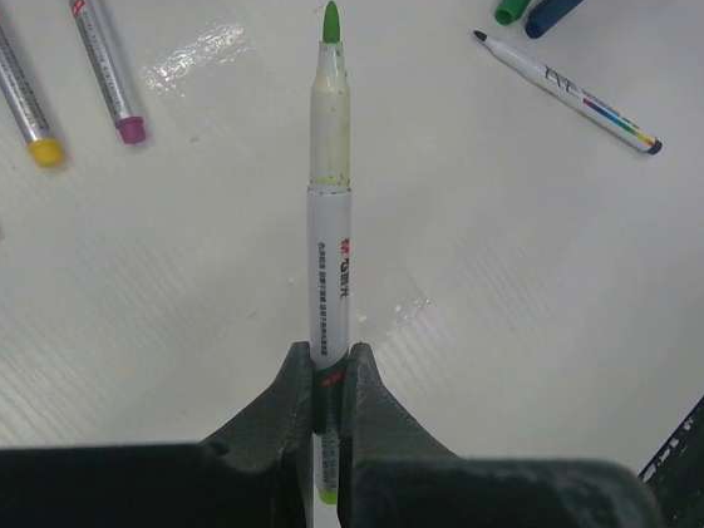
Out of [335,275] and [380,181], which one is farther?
[380,181]

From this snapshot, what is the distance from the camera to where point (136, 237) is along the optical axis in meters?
0.193

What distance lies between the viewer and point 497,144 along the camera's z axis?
0.253 metres

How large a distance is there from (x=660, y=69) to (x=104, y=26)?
30.6 cm

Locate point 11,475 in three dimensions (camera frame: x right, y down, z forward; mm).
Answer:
(-24, 15, 34)

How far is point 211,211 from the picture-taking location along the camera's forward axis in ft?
0.667

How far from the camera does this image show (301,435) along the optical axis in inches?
3.25

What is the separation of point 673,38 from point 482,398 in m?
0.256

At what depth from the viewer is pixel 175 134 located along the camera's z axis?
0.654 ft

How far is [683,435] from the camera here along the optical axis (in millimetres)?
292

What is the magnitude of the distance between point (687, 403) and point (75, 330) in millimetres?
338

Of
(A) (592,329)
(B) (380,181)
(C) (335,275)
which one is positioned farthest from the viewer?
(A) (592,329)

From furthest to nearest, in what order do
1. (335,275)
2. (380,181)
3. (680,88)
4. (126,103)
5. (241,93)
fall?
(680,88) > (380,181) > (241,93) > (126,103) > (335,275)

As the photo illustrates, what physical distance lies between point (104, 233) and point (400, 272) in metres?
0.127

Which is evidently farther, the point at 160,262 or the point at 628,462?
the point at 628,462

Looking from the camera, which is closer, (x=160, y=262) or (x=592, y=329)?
(x=160, y=262)

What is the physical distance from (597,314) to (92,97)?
27.0 cm

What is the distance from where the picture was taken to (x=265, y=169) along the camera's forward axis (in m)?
0.211

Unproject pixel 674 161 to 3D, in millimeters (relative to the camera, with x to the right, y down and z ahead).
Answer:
(201, -64, 298)

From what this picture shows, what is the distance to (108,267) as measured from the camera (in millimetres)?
189

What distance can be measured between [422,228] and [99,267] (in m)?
0.140

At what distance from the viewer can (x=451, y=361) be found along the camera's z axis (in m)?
0.239

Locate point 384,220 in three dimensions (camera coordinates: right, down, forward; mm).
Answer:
(15, -20, 229)
